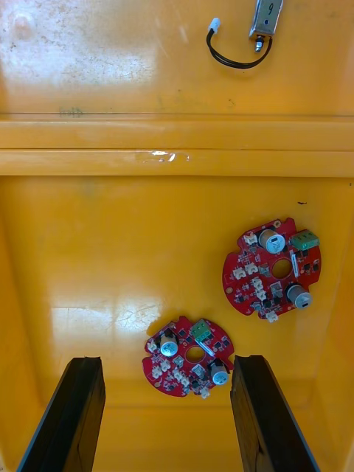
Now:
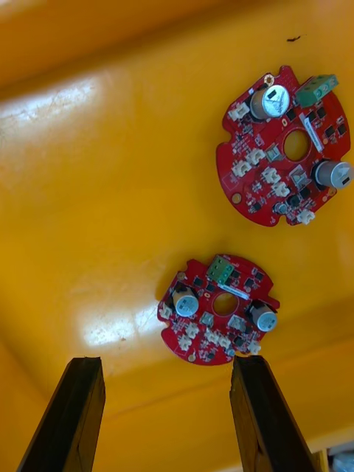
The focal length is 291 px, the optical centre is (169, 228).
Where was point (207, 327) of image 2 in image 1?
[176, 366]
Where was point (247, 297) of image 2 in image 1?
[212, 355]
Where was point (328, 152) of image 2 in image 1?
[301, 279]
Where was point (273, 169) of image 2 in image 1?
[260, 281]
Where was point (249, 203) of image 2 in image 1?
[236, 296]
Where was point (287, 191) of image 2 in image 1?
[264, 297]
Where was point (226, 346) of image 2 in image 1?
[185, 384]
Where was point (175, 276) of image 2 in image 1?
[168, 323]
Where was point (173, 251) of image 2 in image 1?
[172, 306]
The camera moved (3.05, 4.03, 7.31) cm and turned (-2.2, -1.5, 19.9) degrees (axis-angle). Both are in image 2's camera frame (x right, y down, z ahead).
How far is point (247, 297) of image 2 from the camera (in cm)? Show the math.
In image 1: (212, 355)
Lens distortion: small
Without the rotation = (212, 355) rotated by (2.2, 1.5, -19.9) degrees = (257, 320)
Parallax in y = 320 - 297 = 23 px
Pixels from centre = 320 - 228 = 92 px
Depth = (focal length · move down - pixels from centre · move ahead) / parallax = (291 · 4.03 - 92 · 7.31) / 23 = (1172.73 - 672.52) / 23 = 500.21 / 23 = 21.7 cm
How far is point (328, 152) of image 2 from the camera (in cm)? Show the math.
In image 1: (301, 279)
Lens distortion: small
Without the rotation = (301, 279) rotated by (2.2, 1.5, -19.9) degrees = (317, 219)
Parallax in y = 219 - 152 = 67 px
Pixels from centre = 219 - 228 = -9 px
Depth = (focal length · move down - pixels from centre · move ahead) / parallax = (291 · 4.03 - (-9) · 7.31) / 67 = (1172.73 - (-65.79)) / 67 = 1238.52 / 67 = 18.5 cm
